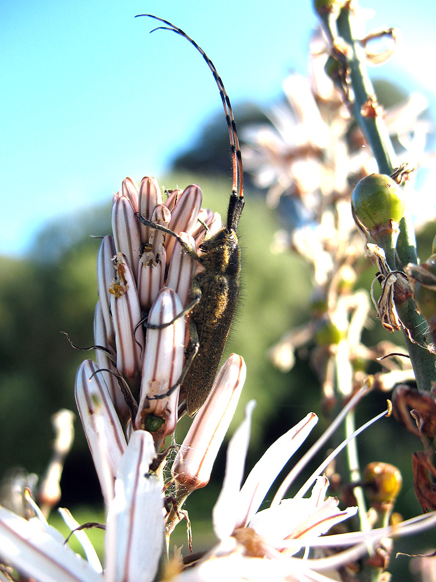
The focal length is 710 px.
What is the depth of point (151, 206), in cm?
7.3
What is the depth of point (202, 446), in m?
0.067
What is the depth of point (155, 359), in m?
0.065
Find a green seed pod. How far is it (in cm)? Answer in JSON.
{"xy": [378, 203], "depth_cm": 6.2}
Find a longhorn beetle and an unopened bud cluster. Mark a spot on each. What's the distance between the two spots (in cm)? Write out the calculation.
Longhorn beetle: pixel (213, 273), depth ~ 7.2 cm
Unopened bud cluster: pixel (150, 337), depth ~ 6.5 cm
Offset across the image ~ 0.8 cm
Depth offset = 7.2 - 6.5 = 0.7 cm
Total distance = sqrt(offset across the image**2 + depth offset**2) = sqrt(0.8**2 + 0.7**2) = 1.1 cm
